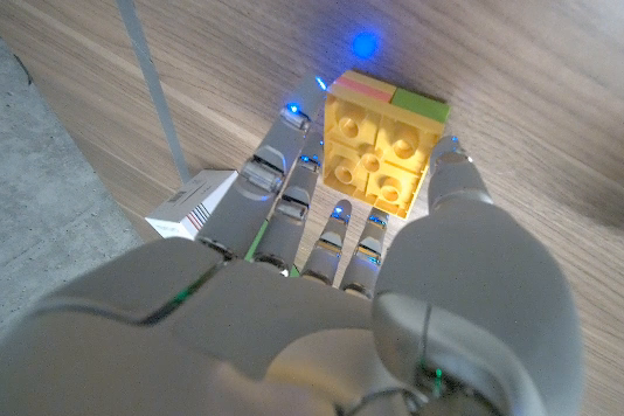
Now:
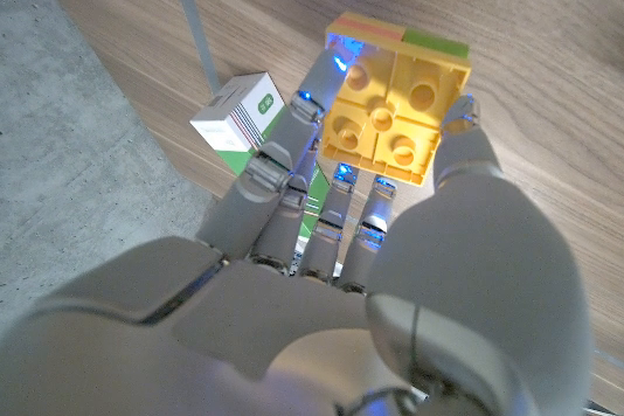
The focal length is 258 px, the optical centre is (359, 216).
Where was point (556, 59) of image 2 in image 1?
[514, 194]
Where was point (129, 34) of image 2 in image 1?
[103, 123]
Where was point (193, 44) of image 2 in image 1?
[165, 139]
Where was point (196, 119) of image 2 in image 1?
[152, 217]
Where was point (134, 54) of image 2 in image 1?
[107, 139]
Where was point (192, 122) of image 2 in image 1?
[148, 218]
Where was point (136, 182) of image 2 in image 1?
[93, 256]
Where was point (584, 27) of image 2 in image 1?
[536, 172]
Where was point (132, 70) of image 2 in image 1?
[104, 152]
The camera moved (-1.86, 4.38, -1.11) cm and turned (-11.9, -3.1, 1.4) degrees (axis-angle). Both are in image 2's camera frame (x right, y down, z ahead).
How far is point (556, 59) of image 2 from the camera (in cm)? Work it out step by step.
Same point in image 1: (514, 194)
Lens distortion: small, but non-square pixels can throw off triangulation
Depth by eye ≈ 16.5 cm
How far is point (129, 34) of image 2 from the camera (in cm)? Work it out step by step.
Same point in image 1: (103, 123)
Lens distortion: small, but non-square pixels can throw off triangulation
Depth by eye ≈ 32.2 cm
